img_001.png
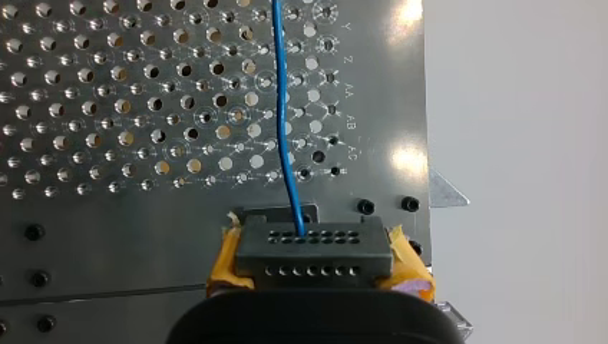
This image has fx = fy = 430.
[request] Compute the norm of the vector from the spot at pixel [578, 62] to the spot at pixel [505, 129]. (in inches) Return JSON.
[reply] {"value_in": 2.7}
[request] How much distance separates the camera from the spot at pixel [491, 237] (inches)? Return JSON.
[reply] {"value_in": 12.6}
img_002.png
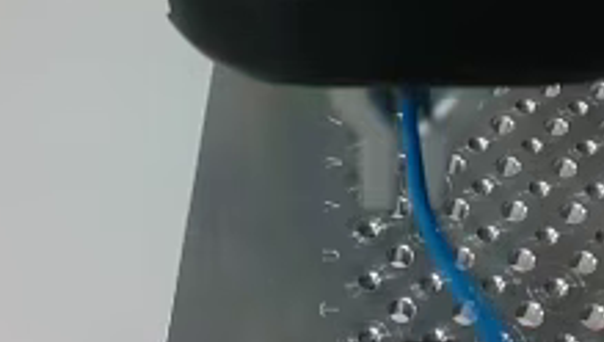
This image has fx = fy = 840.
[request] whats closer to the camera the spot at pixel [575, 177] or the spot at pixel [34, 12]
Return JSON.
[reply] {"value": "spot at pixel [575, 177]"}
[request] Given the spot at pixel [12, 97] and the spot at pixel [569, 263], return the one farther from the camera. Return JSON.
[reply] {"value": "spot at pixel [12, 97]"}
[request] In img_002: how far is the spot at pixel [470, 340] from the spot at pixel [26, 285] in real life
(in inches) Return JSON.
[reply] {"value_in": 5.8}
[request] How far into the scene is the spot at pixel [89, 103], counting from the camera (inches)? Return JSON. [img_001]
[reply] {"value_in": 10.6}
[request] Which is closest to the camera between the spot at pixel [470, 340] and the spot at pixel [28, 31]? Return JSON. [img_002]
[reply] {"value": "spot at pixel [470, 340]"}
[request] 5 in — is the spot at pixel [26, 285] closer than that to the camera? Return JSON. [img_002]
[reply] {"value": false}
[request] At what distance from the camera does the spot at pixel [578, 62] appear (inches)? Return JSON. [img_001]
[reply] {"value_in": 12.0}
